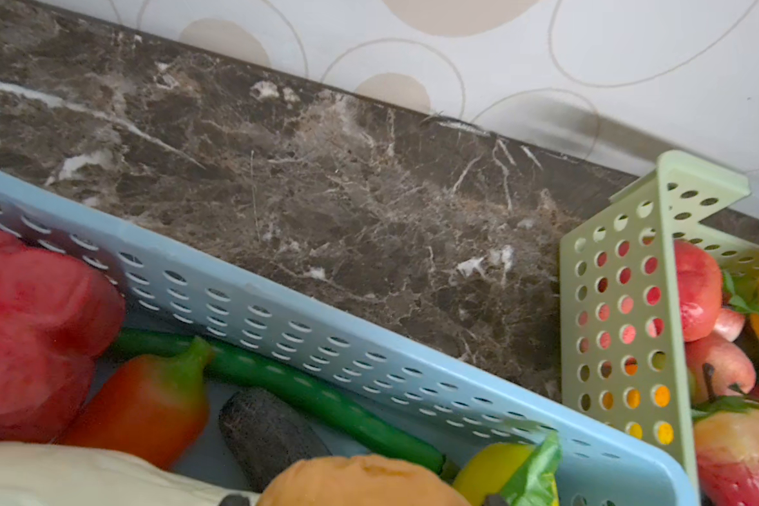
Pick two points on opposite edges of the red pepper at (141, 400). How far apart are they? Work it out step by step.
True size ≈ 3.7 cm
Edge pixels: (112, 376), (192, 442)
Size in the image = √((192 − 112)² + (442 − 376)²) = 104 px
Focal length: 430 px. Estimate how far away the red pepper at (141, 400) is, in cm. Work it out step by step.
Depth = focal length × true size / size in the image = 430 × 3.7 / 104 = 15.3 cm
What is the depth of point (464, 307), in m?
0.26
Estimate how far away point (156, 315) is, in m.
0.19
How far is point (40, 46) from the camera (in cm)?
22.7
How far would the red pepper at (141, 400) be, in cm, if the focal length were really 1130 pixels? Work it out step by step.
Depth = focal length × true size / size in the image = 1130 × 3.7 / 104 = 40.2 cm
